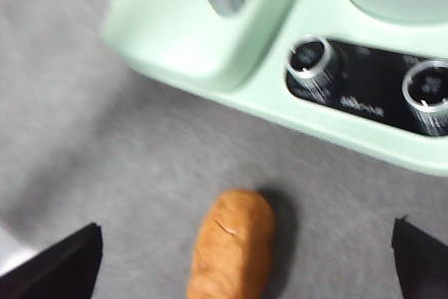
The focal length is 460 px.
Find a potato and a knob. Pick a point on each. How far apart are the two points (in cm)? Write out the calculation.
Potato: at (233, 254), depth ≈ 31.0 cm
Knob: at (436, 93), depth ≈ 26.0 cm
Gap across the image ≈ 15.7 cm
Depth gap = 31.0 - 26.0 = 5.0 cm
Total distance = sqrt(gap across the image^2 + depth gap^2) = sqrt(15.7^2 + 5.0^2) = 16.5 cm
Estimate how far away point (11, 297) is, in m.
0.084
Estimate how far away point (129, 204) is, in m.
0.435
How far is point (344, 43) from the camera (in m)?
0.320
